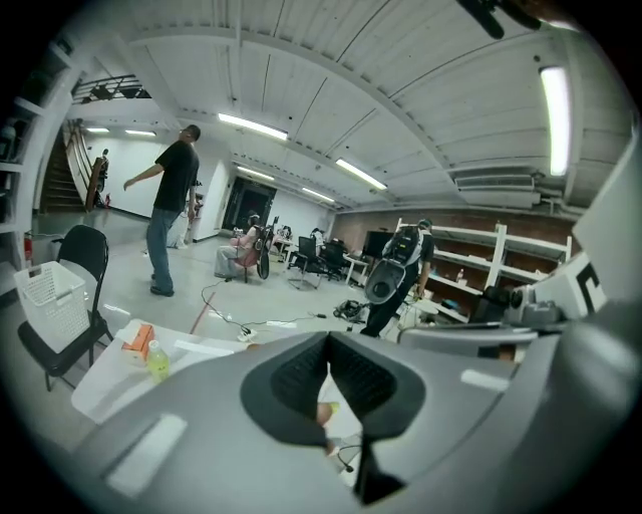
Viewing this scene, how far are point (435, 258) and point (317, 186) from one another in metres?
4.25

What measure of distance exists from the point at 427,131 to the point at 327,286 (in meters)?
3.39

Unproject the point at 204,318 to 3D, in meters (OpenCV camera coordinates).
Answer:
(-1.133, 0.584, 1.122)

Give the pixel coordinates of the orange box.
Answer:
(138, 342)

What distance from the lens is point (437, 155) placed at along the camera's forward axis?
5.520 feet

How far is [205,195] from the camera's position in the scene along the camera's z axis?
3152 mm

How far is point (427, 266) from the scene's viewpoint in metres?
1.40

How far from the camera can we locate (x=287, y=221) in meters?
5.18

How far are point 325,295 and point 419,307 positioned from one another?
5.777 feet

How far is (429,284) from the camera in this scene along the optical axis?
2.56 m

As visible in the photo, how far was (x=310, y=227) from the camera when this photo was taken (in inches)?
217.26

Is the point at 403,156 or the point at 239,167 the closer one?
the point at 403,156

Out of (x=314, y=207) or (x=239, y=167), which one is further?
(x=314, y=207)

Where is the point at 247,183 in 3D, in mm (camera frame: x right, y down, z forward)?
(-2849, -2643, 4804)

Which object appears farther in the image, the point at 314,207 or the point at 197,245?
the point at 314,207

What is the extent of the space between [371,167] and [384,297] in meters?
2.85

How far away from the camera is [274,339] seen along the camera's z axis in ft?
4.10

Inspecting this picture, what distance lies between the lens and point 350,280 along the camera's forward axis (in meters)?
4.79
